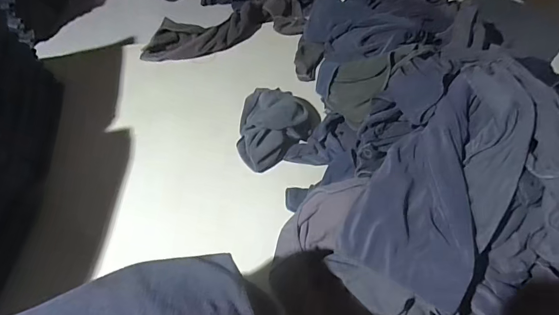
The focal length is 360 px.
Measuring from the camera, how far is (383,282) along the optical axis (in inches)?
20.99

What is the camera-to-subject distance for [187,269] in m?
0.405

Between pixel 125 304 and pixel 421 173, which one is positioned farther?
pixel 421 173

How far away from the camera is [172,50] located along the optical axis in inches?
39.82

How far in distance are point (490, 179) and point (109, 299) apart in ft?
1.727

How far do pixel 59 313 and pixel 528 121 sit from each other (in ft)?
2.116

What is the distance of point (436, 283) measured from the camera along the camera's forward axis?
1.713 feet

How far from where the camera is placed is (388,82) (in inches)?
28.20

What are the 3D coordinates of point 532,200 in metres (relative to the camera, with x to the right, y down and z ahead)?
(0.382, 0.065, 0.542)

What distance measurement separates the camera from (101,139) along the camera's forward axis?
806mm

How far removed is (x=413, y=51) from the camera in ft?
2.392

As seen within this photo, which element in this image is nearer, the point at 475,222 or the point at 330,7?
the point at 475,222

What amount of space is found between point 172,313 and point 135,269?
7.2 cm

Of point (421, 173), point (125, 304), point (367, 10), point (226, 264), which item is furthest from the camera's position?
point (367, 10)

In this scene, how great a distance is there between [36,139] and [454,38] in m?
0.922

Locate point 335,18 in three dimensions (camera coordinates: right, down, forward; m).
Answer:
(0.144, -0.357, 0.924)

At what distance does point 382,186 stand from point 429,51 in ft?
1.098

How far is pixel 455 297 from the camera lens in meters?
0.510

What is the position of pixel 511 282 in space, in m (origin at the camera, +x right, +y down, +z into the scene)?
(0.347, 0.186, 0.537)

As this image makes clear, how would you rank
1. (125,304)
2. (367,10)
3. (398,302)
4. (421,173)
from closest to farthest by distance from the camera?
(125,304)
(398,302)
(421,173)
(367,10)

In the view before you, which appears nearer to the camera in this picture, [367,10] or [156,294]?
[156,294]

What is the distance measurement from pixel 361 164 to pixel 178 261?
0.391 m

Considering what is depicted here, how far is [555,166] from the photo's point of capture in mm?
514
